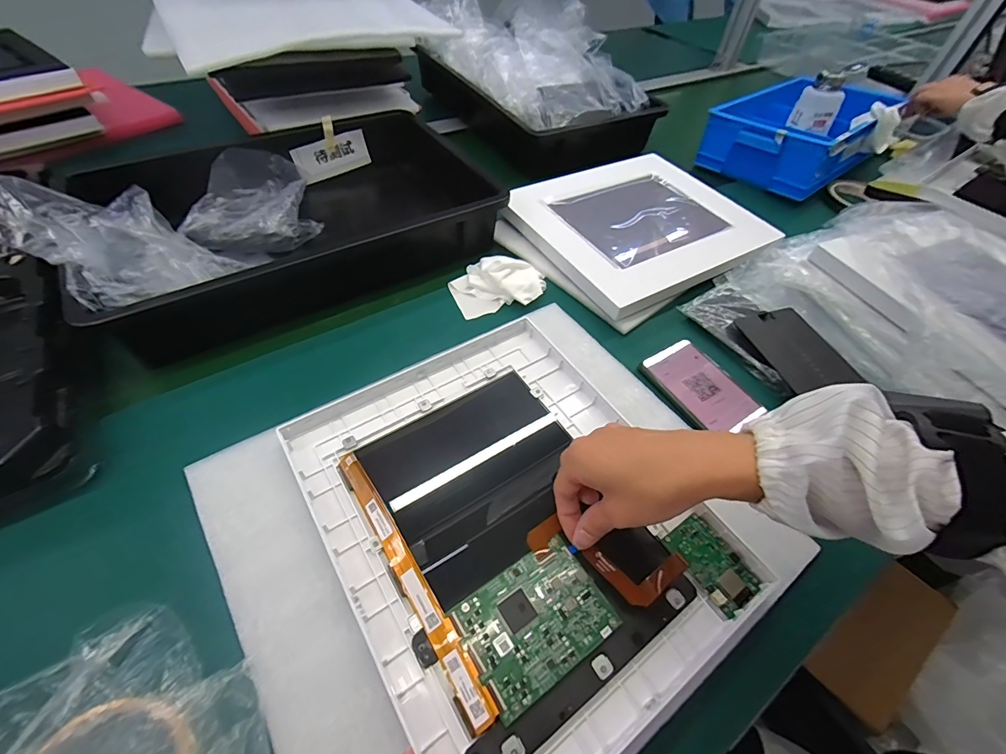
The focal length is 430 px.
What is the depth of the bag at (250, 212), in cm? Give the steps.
Opposite edges: (210, 168), (323, 228)
True span ~ 14.6 cm
Span in pixels = sqrt((323 - 210)**2 + (228 - 168)**2) = 128 px
Distance = focal length * true span / span in pixels = 430 * 14.6 / 128 = 49.0 cm
